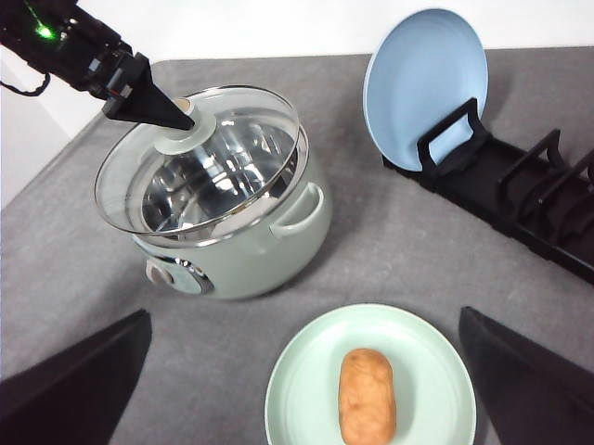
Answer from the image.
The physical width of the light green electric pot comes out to 8.9 inches.
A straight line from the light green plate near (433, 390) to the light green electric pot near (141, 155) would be 16.7 inches long.
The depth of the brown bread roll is 14.7 inches.
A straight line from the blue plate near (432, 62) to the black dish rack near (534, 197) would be 8.4 inches long.
